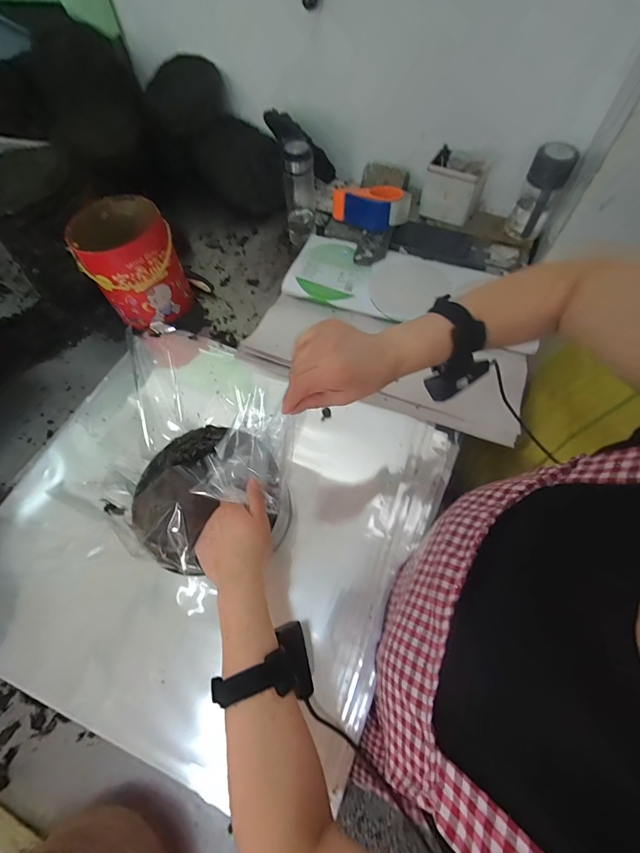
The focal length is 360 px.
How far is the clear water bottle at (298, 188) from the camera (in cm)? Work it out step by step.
Edges: (295, 139), (301, 248)
Physical size ~ 25.3 cm
Size in pixels = sqrt((301 - 295)**2 + (248 - 139)**2) = 109 px
Distance from the camera = focal length * physical size / size in pixels = 360 * 25.3 / 109 = 83.6 cm
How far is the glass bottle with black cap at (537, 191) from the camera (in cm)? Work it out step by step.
Edges: (563, 142), (515, 239)
Physical size ~ 23.4 cm
Size in pixels = sqrt((563 - 515)**2 + (239 - 142)**2) = 108 px
Distance from the camera = focal length * physical size / size in pixels = 360 * 23.4 / 108 = 78.0 cm
